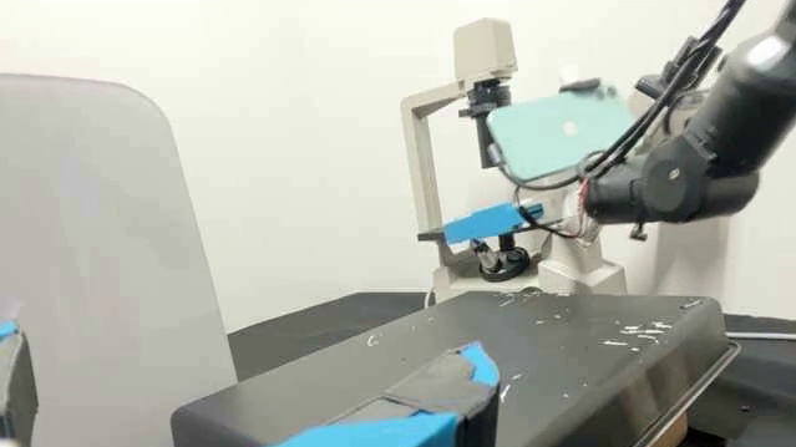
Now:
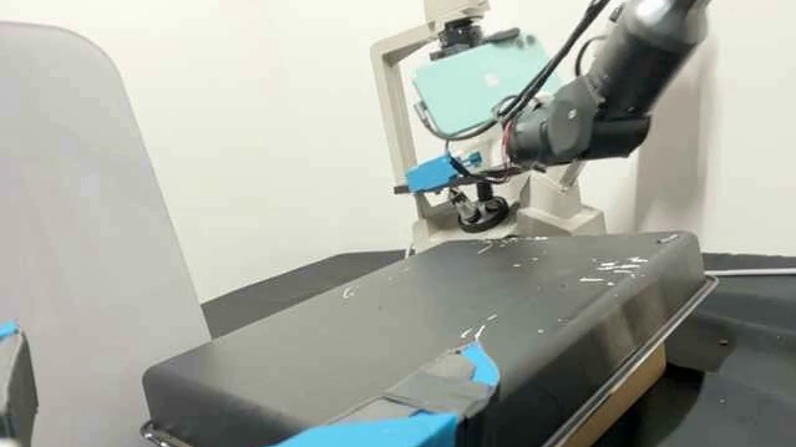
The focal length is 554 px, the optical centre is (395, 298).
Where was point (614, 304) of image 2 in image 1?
[639, 370]
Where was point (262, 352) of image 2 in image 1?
[287, 399]
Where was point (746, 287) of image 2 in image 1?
[768, 352]
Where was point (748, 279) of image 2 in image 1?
[769, 344]
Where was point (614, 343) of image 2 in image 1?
[638, 409]
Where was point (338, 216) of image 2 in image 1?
[358, 255]
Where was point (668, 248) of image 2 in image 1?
[691, 314]
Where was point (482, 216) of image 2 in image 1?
[503, 266]
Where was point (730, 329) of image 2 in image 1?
[751, 394]
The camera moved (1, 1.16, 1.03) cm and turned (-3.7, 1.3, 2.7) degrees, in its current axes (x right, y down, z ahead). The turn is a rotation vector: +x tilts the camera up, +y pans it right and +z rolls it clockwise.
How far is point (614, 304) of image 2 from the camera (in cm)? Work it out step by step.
In image 1: (639, 370)
Lens distortion: small
With the camera's turn undone = (639, 370) rotated by (3.7, -1.3, -2.7) degrees = (625, 322)
Shift in y = 322 - 304 = 18 px
Pixels from centre = 322 - 298 = 24 px
Depth = (focal length * move down - pixels from centre * move ahead) / shift = (554 * 1.16 - 24 * 1.03) / 18 = (642.64 - 24.72) / 18 = 617.92 / 18 = 34.3 cm
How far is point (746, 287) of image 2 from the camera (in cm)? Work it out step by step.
In image 1: (768, 352)
Lens distortion: too large to triangulate
Depth by eye ~ 59.4 cm
